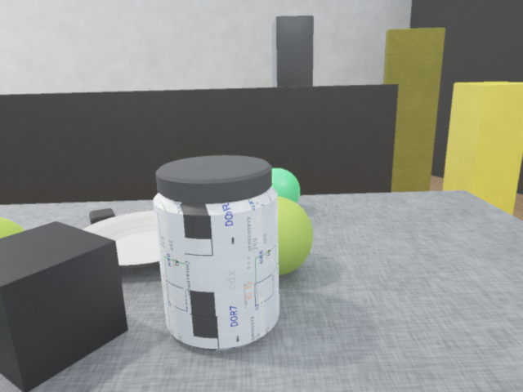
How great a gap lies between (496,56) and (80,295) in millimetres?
3892

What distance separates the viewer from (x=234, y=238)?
0.238 metres

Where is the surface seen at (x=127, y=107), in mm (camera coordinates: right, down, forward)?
(-292, -194, 886)

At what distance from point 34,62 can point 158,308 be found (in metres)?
2.488

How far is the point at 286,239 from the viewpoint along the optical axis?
1.073 feet

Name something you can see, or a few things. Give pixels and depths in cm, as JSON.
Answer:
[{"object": "jar", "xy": [218, 249], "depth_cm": 23.8}]

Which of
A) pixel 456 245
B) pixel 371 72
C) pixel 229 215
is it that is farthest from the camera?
pixel 371 72

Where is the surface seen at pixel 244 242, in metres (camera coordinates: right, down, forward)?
(-0.010, 0.028, 0.242)

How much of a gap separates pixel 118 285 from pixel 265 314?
102mm

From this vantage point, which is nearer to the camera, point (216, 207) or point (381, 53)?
point (216, 207)

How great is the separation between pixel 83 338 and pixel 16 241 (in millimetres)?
79

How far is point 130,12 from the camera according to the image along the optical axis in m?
2.530

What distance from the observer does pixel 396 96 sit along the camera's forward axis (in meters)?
0.896

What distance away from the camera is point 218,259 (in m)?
0.239

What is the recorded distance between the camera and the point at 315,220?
1.617 feet

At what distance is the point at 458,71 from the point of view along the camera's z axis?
11.887 ft

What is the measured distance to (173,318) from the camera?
0.265 meters

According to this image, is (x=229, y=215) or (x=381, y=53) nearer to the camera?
(x=229, y=215)
